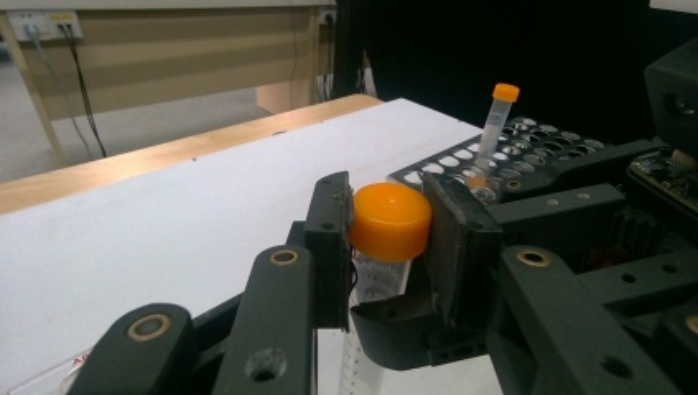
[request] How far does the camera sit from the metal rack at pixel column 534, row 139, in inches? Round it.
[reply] 15in
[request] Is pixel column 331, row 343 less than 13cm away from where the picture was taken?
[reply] No
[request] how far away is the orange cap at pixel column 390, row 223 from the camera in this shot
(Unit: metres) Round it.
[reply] 0.09m
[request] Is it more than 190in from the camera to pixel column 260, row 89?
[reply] No
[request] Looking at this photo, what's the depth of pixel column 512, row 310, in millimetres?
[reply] 64mm
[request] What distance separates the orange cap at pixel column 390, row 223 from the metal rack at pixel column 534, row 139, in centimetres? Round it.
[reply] 35cm
